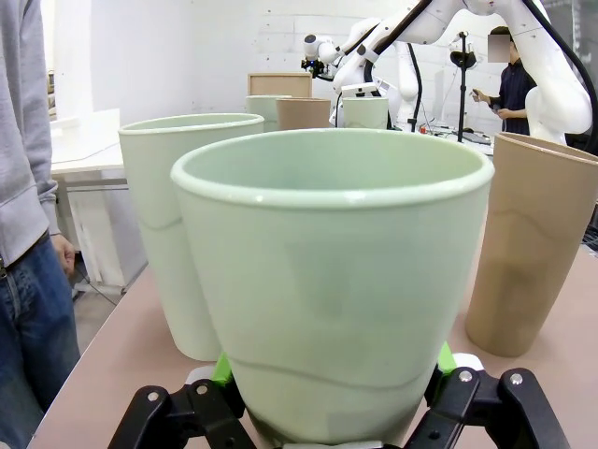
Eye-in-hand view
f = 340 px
How far is pixel (410, 241) from pixel (58, 109)? (in inches) Leave out the unit.

83.4

How far is pixel (558, 220) from pixel (359, 352)? (in inches) Leave out the unit.

6.8

How far is pixel (290, 125) from pixel (384, 39)? (in inches) Leave out the unit.

14.2

Pixel (558, 220) and pixel (58, 109): which of them is farther from the lens?

pixel (58, 109)

is pixel (359, 352) behind pixel (222, 130) depth-wise

Nope.

